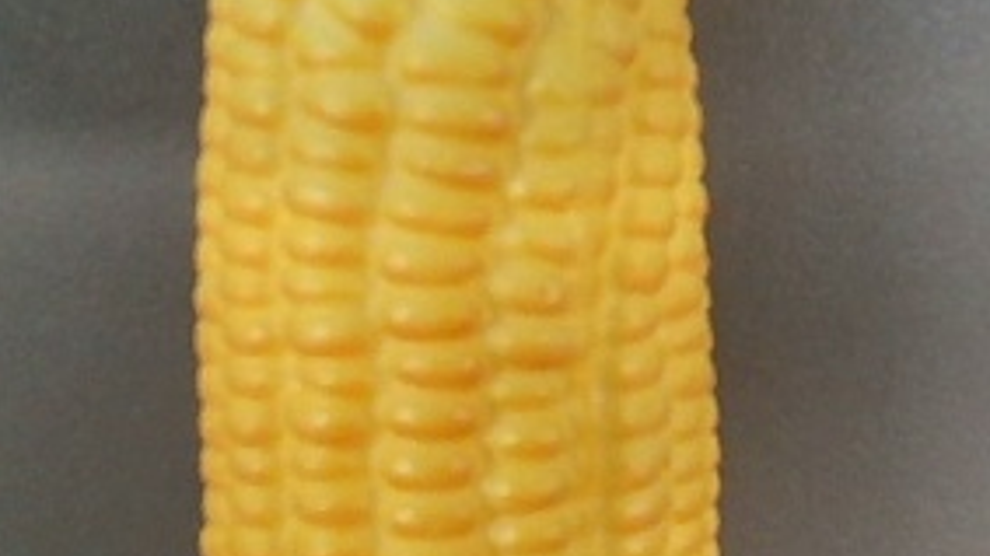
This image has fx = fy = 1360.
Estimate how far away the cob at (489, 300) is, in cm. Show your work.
True size: about 4.4 cm
Opposite edges: (196, 306), (704, 297)
Size in the image = sqrt((704 - 196)^2 + (306 - 297)^2) = 508 px
Depth = focal length * true size / size in the image = 1360 * 4.4 / 508 = 11.8 cm
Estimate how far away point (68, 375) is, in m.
0.143
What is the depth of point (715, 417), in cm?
12.9
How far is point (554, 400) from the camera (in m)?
0.115
